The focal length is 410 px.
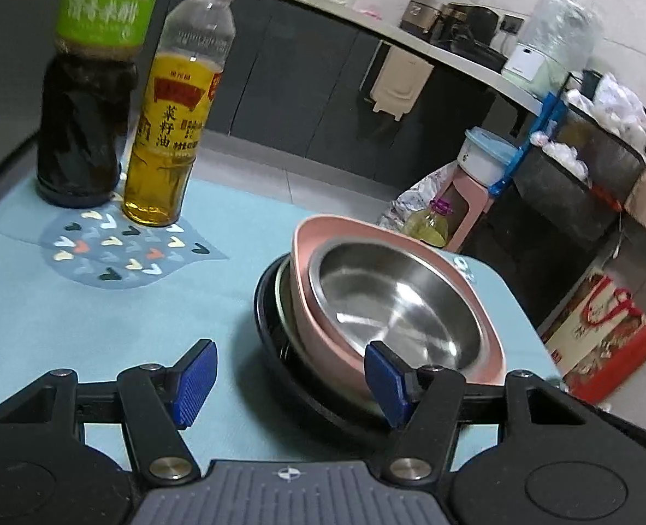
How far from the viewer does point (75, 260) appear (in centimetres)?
25.4

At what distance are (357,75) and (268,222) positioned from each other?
1.320 meters

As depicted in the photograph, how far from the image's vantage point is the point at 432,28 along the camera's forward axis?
1.533 m

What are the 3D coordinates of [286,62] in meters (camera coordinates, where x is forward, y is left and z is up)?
(1.435, 0.130, 0.765)

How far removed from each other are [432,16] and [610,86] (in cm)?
104.5

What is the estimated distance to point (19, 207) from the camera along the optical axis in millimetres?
264

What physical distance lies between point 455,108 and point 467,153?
19.28 inches

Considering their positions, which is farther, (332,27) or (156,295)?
(332,27)

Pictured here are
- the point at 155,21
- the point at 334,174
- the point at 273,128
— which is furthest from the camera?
the point at 334,174

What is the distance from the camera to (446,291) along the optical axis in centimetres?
27.3

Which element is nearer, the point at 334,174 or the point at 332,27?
the point at 332,27

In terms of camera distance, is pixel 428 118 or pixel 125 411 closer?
pixel 125 411

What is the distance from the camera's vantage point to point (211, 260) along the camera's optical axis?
1.048 feet

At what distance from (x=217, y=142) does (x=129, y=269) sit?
4.725 ft

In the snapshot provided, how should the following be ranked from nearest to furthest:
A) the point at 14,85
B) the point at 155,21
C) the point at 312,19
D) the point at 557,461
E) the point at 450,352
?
the point at 557,461
the point at 450,352
the point at 14,85
the point at 155,21
the point at 312,19

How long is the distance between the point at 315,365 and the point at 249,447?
2.57 inches

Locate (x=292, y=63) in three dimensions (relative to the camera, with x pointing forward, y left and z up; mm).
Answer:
(1438, 107, 763)

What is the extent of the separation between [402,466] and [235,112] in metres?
1.641

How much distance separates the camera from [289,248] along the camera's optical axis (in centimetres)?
37.5

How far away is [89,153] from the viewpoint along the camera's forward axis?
0.894ft

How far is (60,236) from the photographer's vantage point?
26.4 centimetres

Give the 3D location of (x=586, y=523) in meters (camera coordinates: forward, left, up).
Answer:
(0.042, -0.040, -0.039)

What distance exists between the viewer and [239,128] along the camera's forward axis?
157.7cm
